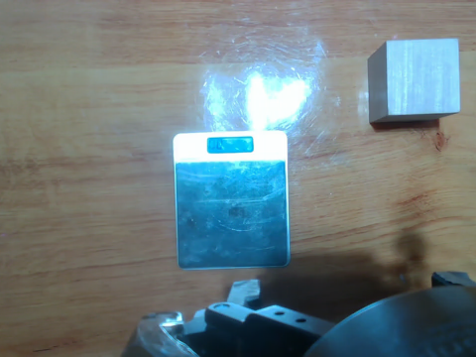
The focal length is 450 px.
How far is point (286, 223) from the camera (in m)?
0.416
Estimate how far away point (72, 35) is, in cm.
42.2
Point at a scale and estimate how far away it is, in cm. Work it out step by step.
Location: (232, 199)
Opposite edges: (229, 132), (233, 268)
Size in pixels = sqrt((233 - 229)^2 + (268 - 132)^2) = 136 px
Physical size: about 12.6 cm
Depth = focal length * physical size / size in pixels = 450 * 12.6 / 136 = 41.7 cm
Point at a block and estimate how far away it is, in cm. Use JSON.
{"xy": [414, 80], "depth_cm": 36.5}
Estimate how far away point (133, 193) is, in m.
0.425
